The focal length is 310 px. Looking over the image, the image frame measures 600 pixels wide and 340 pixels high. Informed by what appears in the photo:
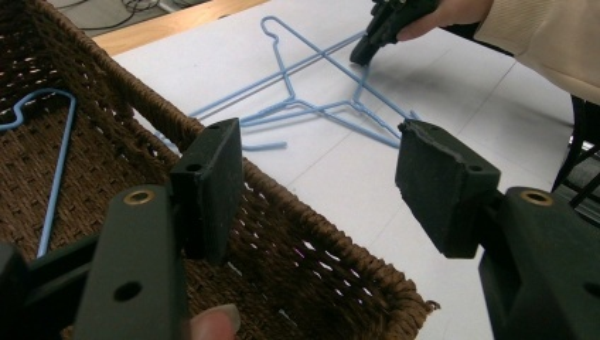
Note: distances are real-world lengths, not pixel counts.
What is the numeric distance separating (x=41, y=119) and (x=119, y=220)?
326mm

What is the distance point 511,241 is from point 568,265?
12 millimetres

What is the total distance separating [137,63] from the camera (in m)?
0.390

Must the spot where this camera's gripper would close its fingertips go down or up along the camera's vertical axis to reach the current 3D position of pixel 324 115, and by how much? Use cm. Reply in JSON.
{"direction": "up", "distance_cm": 6.0}

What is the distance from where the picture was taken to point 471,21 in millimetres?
341

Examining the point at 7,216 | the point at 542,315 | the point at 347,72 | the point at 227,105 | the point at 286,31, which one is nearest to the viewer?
the point at 542,315

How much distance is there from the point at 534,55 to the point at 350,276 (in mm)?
347

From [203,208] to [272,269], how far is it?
0.390ft

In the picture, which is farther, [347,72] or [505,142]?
[347,72]

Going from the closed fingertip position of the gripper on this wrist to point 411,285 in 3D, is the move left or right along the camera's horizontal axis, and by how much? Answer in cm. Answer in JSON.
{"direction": "right", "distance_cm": 3.8}

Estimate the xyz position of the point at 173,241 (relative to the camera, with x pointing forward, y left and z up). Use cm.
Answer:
(6.4, 2.6, -1.5)

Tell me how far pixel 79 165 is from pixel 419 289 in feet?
1.016

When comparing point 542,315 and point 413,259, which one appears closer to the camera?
point 542,315

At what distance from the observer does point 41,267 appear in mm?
64

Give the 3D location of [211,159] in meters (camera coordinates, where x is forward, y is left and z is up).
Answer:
(0.083, 0.024, 0.003)

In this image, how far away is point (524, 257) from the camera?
0.198ft

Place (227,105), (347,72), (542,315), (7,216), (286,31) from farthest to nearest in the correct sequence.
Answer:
(286,31), (347,72), (227,105), (7,216), (542,315)

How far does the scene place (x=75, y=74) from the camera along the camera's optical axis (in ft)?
0.868

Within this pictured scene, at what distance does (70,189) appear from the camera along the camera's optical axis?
0.847 ft

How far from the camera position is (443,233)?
86 millimetres

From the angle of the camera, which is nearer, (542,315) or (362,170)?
(542,315)

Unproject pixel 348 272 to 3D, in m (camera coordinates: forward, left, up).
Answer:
(0.135, -0.021, -0.045)

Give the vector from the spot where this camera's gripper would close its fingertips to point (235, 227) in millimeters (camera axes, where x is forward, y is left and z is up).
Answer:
(82, 45, -40)

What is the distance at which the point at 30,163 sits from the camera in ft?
0.886

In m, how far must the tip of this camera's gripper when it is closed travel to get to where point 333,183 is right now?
0.193

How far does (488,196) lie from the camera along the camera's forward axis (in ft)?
0.256

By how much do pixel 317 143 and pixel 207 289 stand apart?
18.1 centimetres
